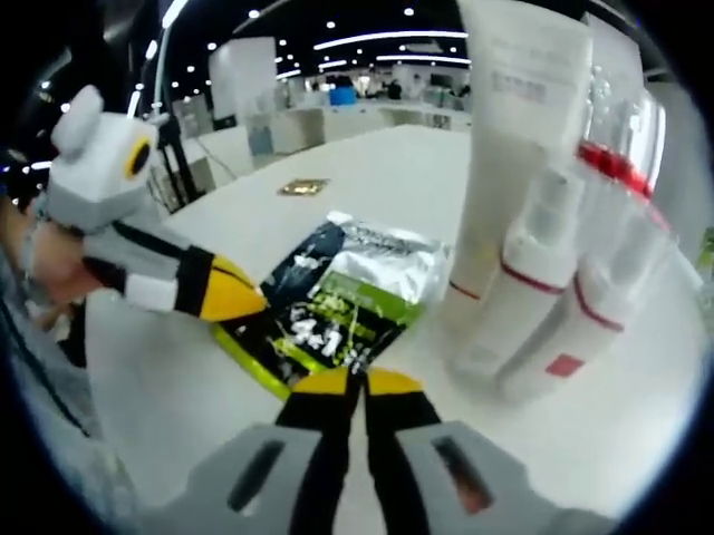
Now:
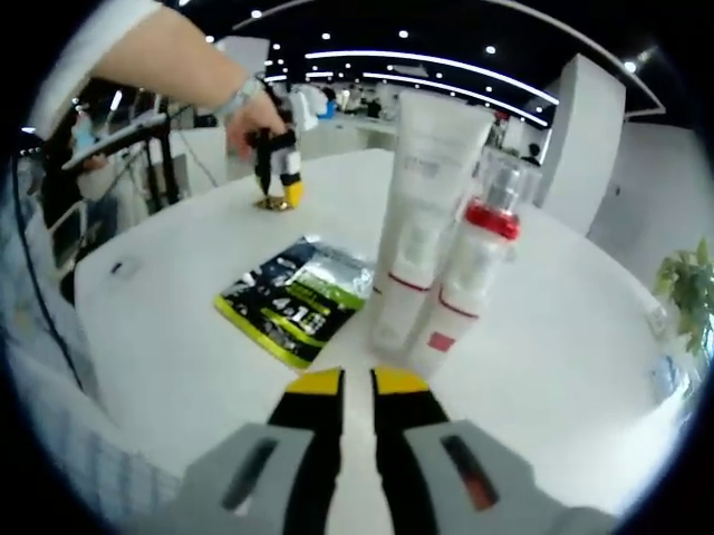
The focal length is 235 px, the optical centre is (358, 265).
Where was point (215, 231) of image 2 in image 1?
[231, 226]
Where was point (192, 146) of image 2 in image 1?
[211, 149]
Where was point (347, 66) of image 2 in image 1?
[359, 52]
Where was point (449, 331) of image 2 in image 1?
[578, 351]
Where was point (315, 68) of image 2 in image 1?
[326, 58]
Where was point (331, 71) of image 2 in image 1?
[344, 59]
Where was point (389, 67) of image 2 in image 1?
[402, 47]
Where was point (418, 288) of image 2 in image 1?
[548, 287]
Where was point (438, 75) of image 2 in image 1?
[453, 49]
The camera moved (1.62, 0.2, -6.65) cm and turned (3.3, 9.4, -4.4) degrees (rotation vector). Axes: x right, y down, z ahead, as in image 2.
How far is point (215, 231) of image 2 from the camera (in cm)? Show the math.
In image 1: (231, 226)
Lens distortion: too large to triangulate
Estimated depth ≈ 29.5 cm
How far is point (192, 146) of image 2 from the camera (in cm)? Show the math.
In image 1: (211, 149)
Lens distortion: too large to triangulate
Estimated depth ≈ 138.7 cm
